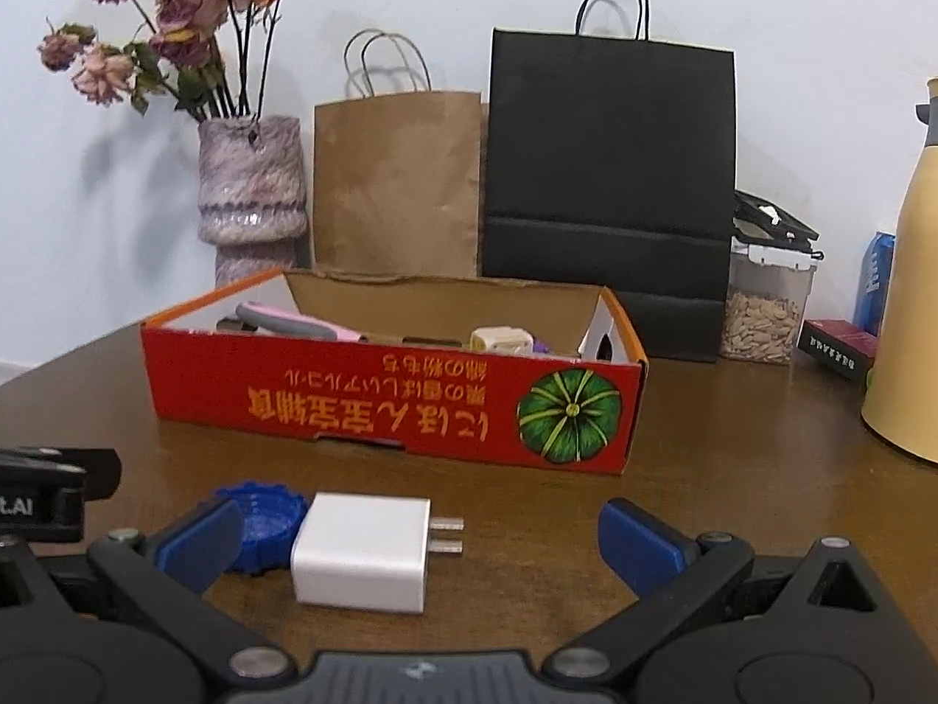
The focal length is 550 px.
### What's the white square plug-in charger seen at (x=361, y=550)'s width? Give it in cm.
5.1 cm

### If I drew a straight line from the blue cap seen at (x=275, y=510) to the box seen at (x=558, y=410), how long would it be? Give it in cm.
15.9 cm

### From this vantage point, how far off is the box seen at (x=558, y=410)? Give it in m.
0.297 m

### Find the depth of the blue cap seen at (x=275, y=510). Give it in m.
0.239 m

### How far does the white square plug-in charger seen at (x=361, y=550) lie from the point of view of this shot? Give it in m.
0.199 m

